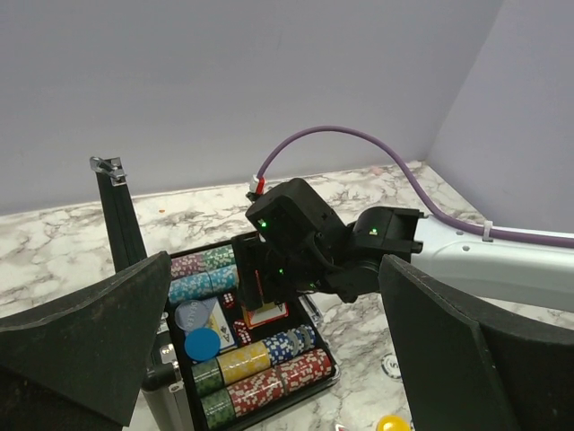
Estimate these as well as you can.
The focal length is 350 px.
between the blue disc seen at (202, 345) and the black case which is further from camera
blue disc
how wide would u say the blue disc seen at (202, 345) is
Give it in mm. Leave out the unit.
48
